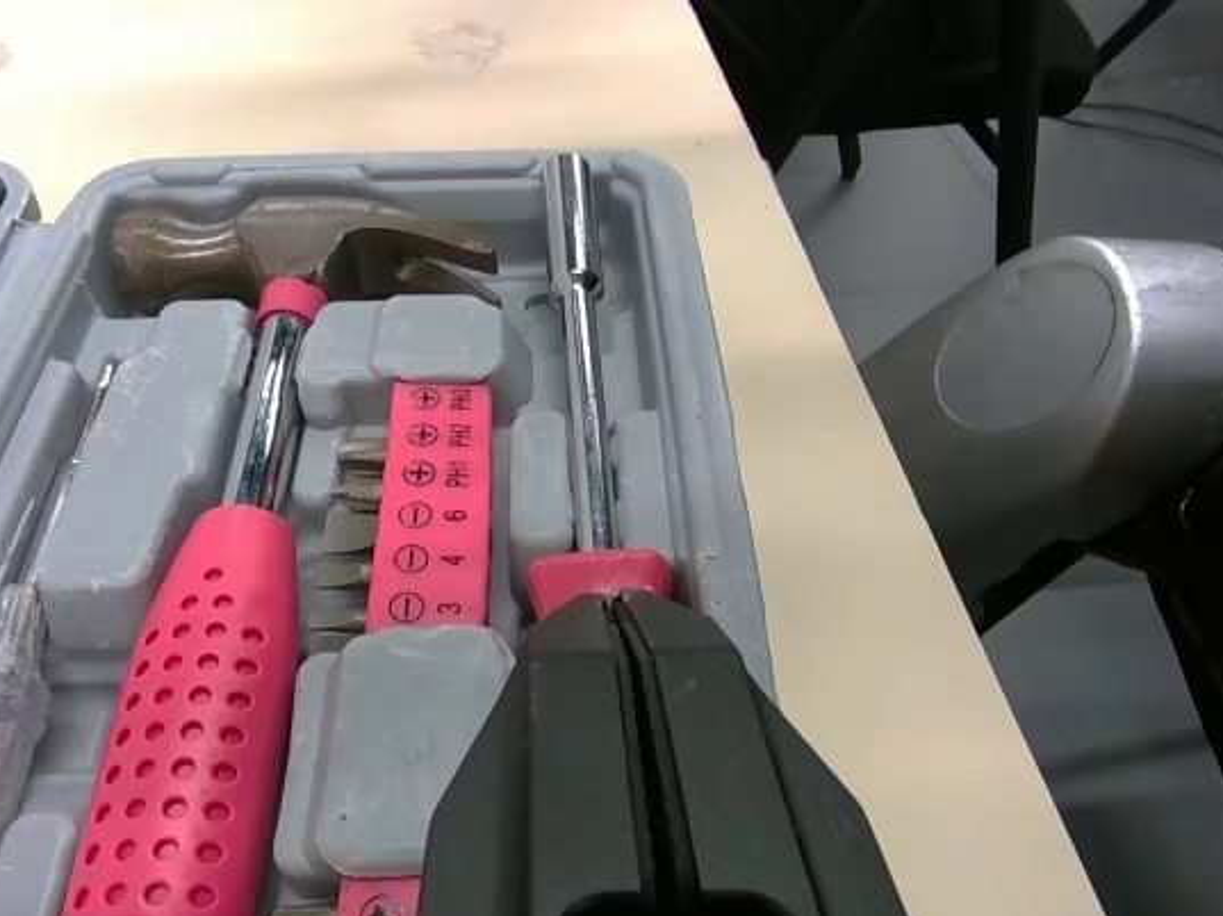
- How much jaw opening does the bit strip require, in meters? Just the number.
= 0.014
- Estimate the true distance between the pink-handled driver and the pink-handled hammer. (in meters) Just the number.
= 0.082
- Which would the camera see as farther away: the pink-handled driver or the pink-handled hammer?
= pink-handled driver
